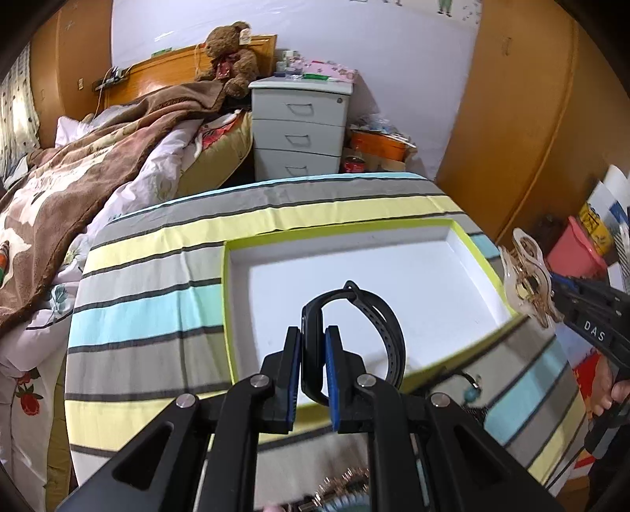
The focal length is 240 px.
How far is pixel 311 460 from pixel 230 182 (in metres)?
0.998

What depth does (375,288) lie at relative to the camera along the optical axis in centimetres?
22.9

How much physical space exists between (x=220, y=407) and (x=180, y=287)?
0.591ft

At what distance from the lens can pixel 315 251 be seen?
0.813 feet

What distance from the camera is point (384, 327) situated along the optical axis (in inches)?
4.97

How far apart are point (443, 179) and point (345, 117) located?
751 mm

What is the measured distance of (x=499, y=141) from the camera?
0.608m

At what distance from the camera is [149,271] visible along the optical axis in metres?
0.219

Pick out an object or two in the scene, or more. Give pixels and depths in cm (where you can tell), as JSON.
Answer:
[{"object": "teal bead", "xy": [473, 388], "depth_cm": 16.0}, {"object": "green-rimmed tray", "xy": [232, 315]}, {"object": "black wristband", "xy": [354, 331], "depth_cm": 19.8}]

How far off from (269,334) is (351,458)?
118mm

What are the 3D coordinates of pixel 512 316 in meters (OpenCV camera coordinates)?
(0.212, 0.048, 0.186)

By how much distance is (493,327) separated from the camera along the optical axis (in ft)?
0.683

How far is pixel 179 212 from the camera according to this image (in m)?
0.283

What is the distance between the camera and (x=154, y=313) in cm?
19.1

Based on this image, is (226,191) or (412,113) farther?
(412,113)

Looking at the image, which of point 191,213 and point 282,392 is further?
point 191,213

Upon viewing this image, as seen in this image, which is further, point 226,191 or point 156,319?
point 226,191

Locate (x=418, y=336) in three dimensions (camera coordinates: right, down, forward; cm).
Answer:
(9.7, 6.0, 19.9)
